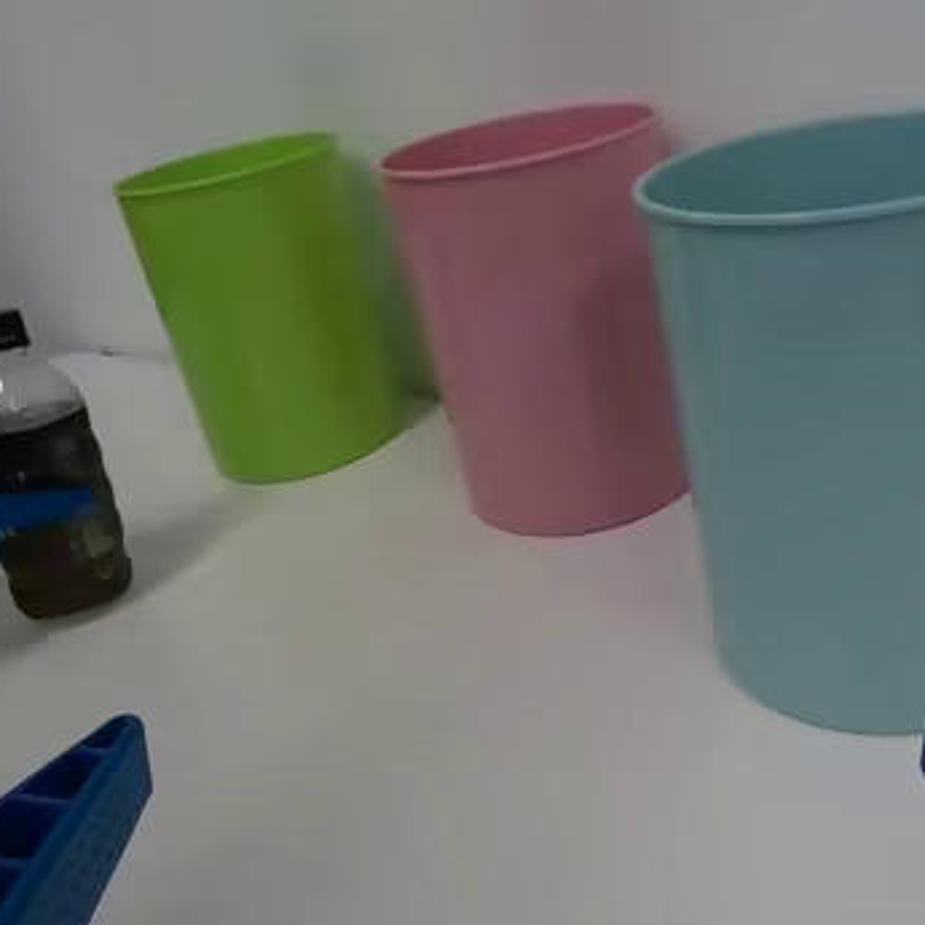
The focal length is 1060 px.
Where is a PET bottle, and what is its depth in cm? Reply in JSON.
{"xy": [33, 481], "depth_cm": 58.4}
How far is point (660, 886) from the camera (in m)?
0.380
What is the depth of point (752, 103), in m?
0.552
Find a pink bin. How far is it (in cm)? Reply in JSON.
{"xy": [542, 320], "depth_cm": 53.3}
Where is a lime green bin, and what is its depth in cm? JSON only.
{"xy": [264, 304], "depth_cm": 68.2}
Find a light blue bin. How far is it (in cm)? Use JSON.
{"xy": [875, 403], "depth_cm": 34.9}
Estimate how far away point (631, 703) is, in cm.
46.7
